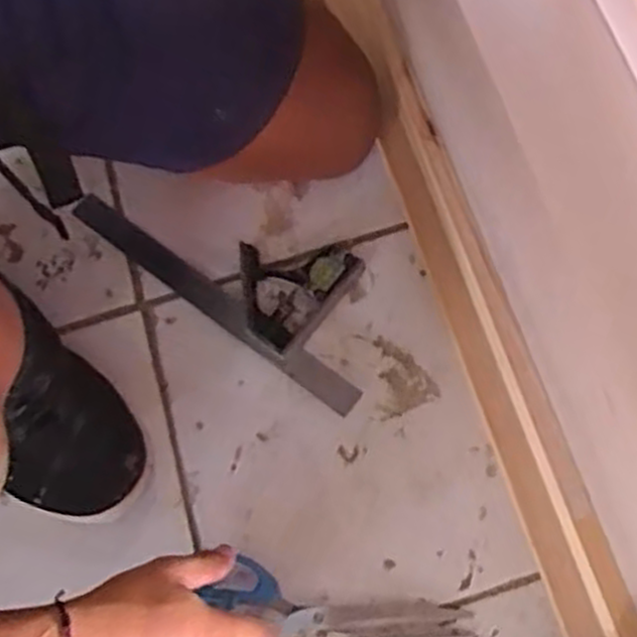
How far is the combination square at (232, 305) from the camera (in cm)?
66.3
